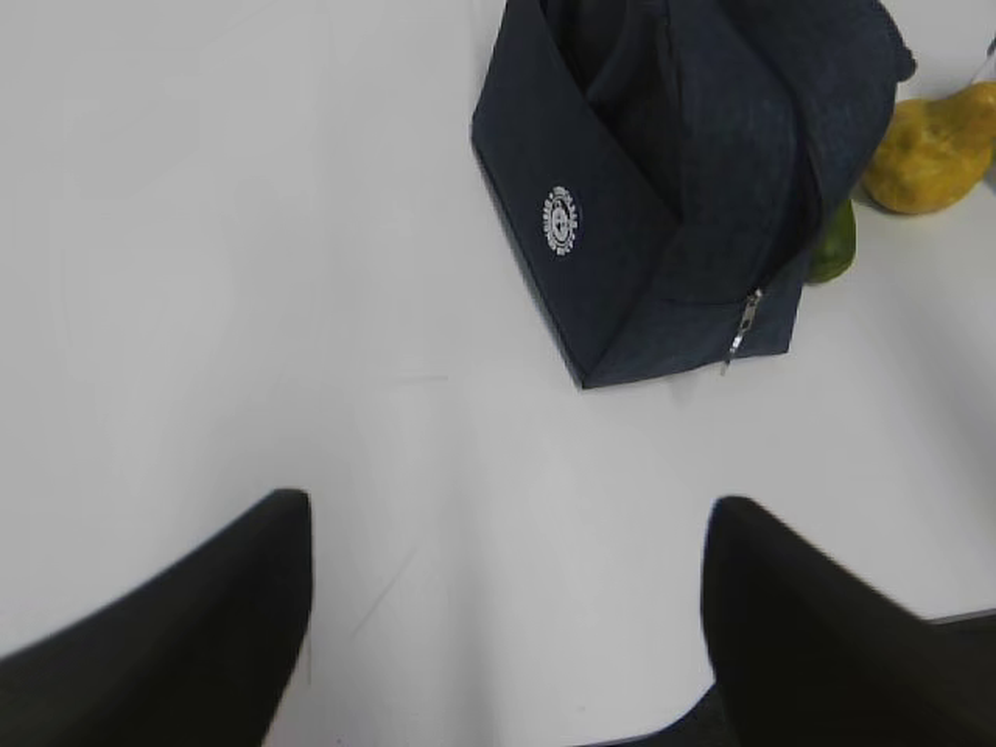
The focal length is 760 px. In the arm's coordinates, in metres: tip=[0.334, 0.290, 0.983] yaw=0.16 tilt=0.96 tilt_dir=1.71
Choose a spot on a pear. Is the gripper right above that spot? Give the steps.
Pear: pixel (942, 148)
Going straight down, the gripper lands at: (495, 681)
Error right in the picture ≈ 0.162 m
Error up in the picture ≈ 0.179 m
Picture right, in the arm's axes = (cos(yaw), sin(yaw)) = (cos(0.16), sin(0.16)) = (0.987, 0.159)
Picture up, in the arm's axes = (-sin(yaw), cos(yaw)) = (-0.159, 0.987)
Move = error right × picture right + error up × picture up = 0.162 × (0.987, 0.159) + 0.179 × (-0.159, 0.987) = (0.131, 0.202) m
Target = tip + move = (0.334, 0.290) + (0.131, 0.202) = (0.465, 0.492) m
Length of the move = √(0.131² + 0.202²) = 0.241 m
Lined up (within 0.02 m)? 0.241 ≥ 0.02, so no
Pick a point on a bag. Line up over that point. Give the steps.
Bag: pixel (685, 173)
Going straight down, the gripper lands at: (495, 681)
Error right in the picture ≈ 0.044 m
Error up in the picture ≈ 0.101 m
Picture right, in the arm's axes = (cos(yaw), sin(yaw)) = (cos(0.16), sin(0.16)) = (0.987, 0.159)
Picture up, in the arm's axes = (-sin(yaw), cos(yaw)) = (-0.159, 0.987)
Move = error right × picture right + error up × picture up = 0.044 × (0.987, 0.159) + 0.101 × (-0.159, 0.987) = (0.027, 0.107) m
Target = tip + move = (0.334, 0.290) + (0.027, 0.107) = (0.361, 0.397) m
Length of the move = √(0.027² + 0.107²) = 0.110 m
Lined up before the move (within 0.02 m)? 0.110 ≥ 0.02, so no
